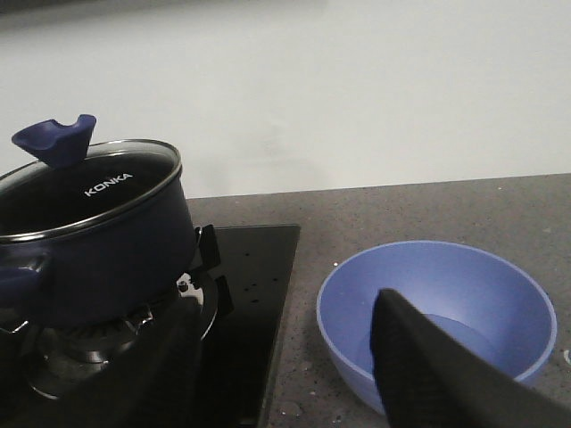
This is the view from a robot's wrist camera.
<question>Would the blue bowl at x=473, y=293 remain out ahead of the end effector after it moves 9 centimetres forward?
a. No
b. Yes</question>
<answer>b</answer>
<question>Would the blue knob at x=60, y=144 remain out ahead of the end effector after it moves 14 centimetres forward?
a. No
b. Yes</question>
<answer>b</answer>
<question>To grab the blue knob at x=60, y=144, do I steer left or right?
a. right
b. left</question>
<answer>b</answer>
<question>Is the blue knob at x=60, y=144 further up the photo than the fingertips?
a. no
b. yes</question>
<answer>b</answer>
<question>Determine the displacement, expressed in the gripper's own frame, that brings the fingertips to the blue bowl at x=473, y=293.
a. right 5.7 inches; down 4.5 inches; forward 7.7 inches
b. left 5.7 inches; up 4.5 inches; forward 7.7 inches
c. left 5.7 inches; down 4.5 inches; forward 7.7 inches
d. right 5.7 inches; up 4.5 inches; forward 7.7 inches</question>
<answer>a</answer>
